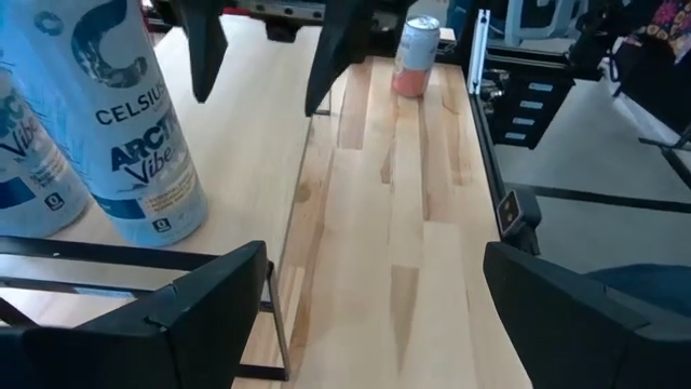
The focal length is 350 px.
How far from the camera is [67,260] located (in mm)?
203

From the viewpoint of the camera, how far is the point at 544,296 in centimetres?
7.9

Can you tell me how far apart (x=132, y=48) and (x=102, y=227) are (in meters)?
0.129

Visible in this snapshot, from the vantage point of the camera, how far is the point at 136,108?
0.169m

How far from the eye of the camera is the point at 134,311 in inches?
2.47

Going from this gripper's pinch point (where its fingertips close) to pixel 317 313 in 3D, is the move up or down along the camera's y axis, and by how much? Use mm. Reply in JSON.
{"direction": "down", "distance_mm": 98}

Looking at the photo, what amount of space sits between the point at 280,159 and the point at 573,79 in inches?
27.74

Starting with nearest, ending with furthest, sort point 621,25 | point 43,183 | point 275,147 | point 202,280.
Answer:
point 202,280 → point 43,183 → point 275,147 → point 621,25

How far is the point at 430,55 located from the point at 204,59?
1.469 feet

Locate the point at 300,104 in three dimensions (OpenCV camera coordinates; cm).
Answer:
(-4.6, -9.2, 34.4)

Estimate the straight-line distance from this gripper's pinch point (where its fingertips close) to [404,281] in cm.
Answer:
28.6

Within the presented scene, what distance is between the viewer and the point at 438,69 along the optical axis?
0.705m

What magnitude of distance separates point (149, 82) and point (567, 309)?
0.191 m

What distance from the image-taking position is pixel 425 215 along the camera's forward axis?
0.446 m

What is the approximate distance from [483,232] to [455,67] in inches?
16.55

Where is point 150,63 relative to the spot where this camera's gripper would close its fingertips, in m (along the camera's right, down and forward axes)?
(-0.106, -0.085, 0.060)

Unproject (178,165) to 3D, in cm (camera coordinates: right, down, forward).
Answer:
(-9.9, -1.9, 20.5)

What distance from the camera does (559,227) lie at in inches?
60.75

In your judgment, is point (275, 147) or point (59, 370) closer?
point (59, 370)

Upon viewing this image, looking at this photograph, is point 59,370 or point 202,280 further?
point 202,280

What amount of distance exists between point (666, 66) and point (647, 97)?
0.628 ft

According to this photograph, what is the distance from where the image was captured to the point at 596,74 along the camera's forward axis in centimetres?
71.1

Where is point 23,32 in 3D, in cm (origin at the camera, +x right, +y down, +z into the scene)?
(-11.8, -6.0, 12.7)

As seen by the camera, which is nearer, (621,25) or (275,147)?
(275,147)

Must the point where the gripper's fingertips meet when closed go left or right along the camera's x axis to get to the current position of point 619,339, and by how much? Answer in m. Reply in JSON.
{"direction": "right", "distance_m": 0.037}

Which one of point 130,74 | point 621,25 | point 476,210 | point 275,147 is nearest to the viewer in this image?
point 130,74

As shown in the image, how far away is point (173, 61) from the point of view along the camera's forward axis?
38.3cm
